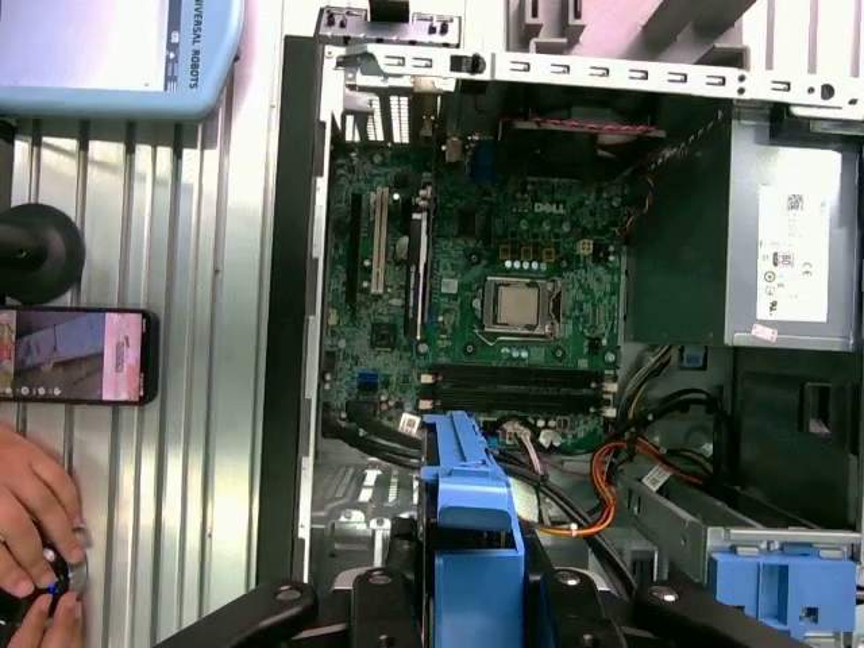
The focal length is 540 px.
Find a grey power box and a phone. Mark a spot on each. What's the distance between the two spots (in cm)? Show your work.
Grey power box: pixel (745, 255), depth ≈ 30.8 cm
Phone: pixel (88, 357), depth ≈ 43.5 cm
Gap in the image plane ≈ 47.0 cm
Depth gap = 43.5 - 30.8 = 12.7 cm
Straight-line distance = √(gap in the image plane² + depth gap²) = √(47.0² + 12.7²) = 48.7 cm
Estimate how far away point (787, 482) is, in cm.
38.5
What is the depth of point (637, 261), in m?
0.441
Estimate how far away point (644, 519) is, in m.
0.380
